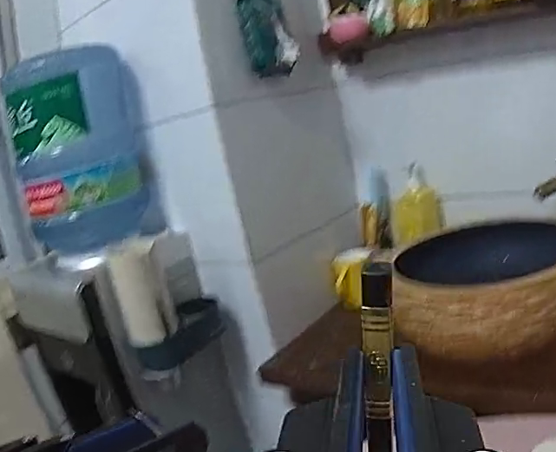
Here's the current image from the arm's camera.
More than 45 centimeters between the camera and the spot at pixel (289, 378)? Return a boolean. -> True
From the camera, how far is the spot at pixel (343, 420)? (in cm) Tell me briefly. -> I'd say 9.1 centimeters.
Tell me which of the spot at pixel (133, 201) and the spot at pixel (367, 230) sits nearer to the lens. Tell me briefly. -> The spot at pixel (133, 201) is in front.
